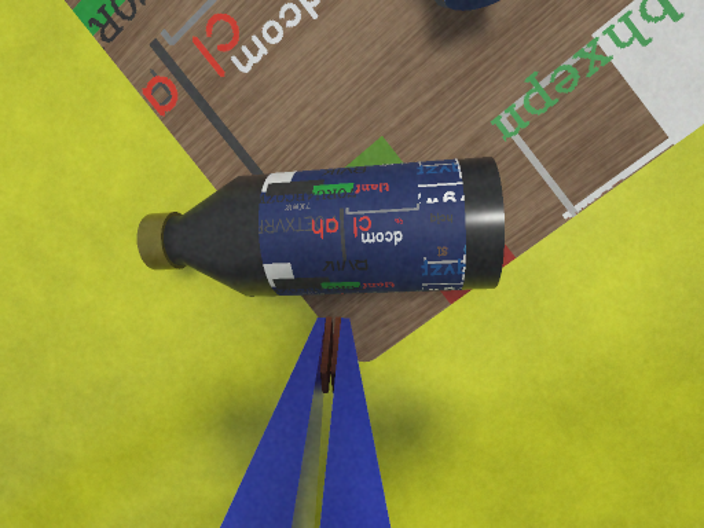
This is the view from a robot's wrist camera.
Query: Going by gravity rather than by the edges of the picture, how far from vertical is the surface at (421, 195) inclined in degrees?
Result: 61
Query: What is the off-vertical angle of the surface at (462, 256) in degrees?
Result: 68
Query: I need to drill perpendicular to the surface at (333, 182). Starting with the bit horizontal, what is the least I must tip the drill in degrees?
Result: 40
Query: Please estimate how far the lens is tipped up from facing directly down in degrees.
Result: 12
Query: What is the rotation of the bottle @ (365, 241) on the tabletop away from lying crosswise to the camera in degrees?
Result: 4
